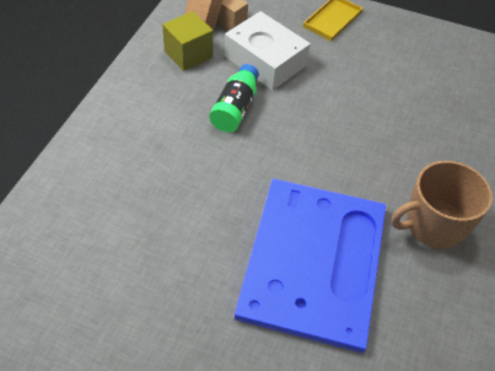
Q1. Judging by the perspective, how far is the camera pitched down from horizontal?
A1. 54 deg

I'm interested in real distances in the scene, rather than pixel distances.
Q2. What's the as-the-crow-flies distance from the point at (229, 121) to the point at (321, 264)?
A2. 243 mm

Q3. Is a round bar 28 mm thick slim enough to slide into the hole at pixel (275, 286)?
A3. no

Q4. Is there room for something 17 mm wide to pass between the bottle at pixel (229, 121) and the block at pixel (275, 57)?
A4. no

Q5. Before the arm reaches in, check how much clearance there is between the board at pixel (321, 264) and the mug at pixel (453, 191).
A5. 14 mm

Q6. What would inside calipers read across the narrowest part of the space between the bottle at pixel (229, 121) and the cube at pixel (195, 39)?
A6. 63 mm

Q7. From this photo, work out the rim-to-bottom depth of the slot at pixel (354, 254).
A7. 9 mm

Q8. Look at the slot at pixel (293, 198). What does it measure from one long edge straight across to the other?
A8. 12 mm

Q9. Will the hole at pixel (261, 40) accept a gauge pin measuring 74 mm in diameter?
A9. no

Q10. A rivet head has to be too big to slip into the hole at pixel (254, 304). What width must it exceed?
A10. 13 mm

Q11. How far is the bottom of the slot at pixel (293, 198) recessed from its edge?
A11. 3 mm

